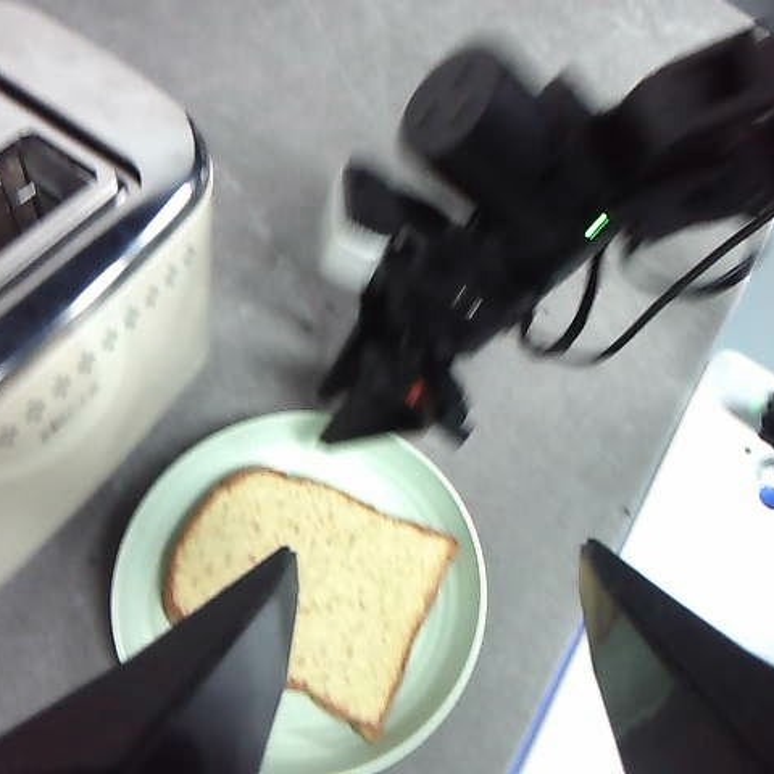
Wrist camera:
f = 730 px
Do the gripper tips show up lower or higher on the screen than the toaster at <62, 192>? In the image, the gripper tips appear lower than the toaster at <62, 192>.
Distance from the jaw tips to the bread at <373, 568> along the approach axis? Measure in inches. 10.4 in from the fingertips.
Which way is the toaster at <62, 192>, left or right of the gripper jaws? Going by the photo, left.
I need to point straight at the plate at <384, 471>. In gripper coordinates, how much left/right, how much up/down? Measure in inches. Go 1.5 in left and 5.6 in down.
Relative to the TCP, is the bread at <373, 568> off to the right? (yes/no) no
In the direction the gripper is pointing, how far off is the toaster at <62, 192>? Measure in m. Estimated 0.217 m.
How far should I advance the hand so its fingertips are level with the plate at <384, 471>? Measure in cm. 31.4 cm.
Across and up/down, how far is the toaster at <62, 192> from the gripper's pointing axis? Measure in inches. You'd move 6.4 in left and 1.5 in up.
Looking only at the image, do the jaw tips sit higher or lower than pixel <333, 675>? The jaw tips are higher in the image.
